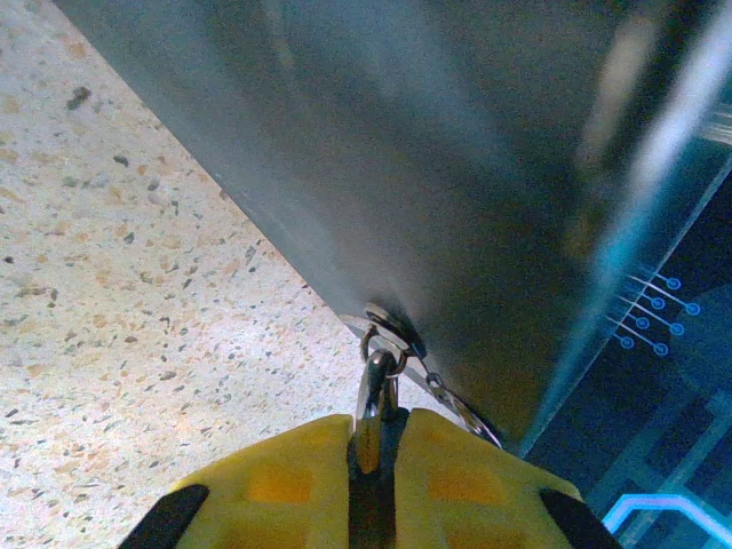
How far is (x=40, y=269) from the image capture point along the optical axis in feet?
0.269

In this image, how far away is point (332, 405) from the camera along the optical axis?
219 mm

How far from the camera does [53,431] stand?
4.15 inches

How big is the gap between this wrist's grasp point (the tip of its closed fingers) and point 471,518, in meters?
0.038

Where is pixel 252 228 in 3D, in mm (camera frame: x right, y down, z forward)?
(-29, -12, 114)

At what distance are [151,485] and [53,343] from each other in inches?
3.09

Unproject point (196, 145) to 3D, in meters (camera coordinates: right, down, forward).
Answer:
(-0.034, -0.025, 0.087)

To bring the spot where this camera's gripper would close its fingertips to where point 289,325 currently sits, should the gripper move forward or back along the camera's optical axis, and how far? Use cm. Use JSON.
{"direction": "forward", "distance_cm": 5.9}

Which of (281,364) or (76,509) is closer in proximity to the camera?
(76,509)

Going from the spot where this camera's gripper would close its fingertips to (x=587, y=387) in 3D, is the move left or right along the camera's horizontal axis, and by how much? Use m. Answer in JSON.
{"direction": "right", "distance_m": 0.326}

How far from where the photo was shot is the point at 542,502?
58 mm

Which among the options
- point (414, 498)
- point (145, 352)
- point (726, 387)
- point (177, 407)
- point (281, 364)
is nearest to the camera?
point (414, 498)

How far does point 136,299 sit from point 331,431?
0.056m

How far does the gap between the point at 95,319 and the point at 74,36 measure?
0.057 m

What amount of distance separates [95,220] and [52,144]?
16 millimetres

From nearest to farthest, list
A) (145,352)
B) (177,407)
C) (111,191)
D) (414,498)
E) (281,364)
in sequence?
(414,498)
(111,191)
(145,352)
(177,407)
(281,364)

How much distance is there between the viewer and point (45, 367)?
9.4 centimetres

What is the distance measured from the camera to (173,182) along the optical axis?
9.2 cm

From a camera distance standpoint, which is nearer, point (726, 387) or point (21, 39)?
point (21, 39)

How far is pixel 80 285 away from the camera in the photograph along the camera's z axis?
0.089 metres

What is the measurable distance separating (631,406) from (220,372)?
0.664 metres

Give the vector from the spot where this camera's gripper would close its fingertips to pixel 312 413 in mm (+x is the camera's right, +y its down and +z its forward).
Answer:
(-26, 31, 115)

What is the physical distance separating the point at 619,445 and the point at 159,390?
2.220 ft

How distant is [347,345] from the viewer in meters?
0.193

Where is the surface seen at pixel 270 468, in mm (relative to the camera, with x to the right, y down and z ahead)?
(-15, 31, 70)

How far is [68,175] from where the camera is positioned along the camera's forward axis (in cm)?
7.6

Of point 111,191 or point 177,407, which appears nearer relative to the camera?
point 111,191
